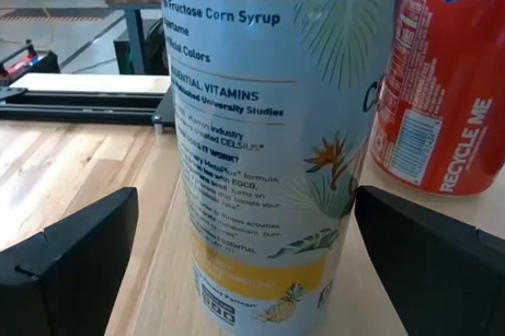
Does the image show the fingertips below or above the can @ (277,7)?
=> Below
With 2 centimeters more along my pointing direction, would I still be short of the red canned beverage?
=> Yep
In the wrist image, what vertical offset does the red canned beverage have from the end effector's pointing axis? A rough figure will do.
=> Up by 5 centimeters
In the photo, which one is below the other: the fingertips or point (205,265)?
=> Point (205,265)
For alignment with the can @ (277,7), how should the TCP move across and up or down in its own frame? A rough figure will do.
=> Right by 0 centimeters and up by 6 centimeters
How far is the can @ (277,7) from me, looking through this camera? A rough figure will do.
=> Around 6 centimeters
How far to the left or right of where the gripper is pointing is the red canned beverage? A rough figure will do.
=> Right by 9 centimeters
